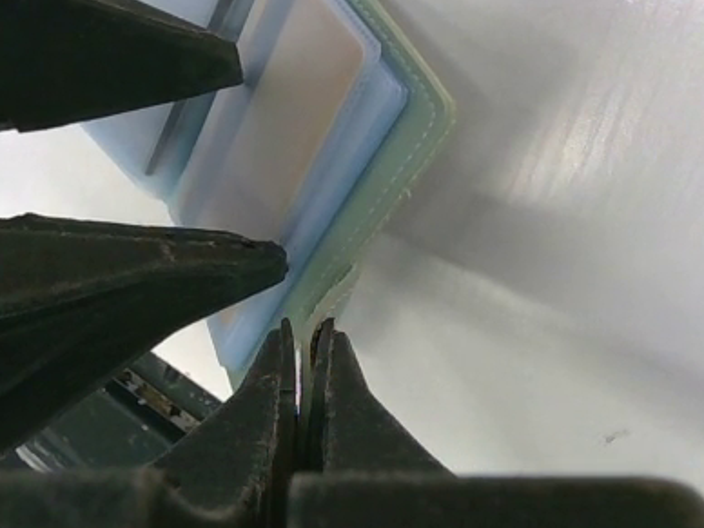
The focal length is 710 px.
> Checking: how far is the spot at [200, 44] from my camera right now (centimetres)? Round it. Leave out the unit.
17
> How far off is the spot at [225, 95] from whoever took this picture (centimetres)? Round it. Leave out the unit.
19
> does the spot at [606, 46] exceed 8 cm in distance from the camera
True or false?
True
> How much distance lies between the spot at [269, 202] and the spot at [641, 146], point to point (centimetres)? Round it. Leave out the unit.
8
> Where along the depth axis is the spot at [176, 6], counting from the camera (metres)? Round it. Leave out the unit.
0.20
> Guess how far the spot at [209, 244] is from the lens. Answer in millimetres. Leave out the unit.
144
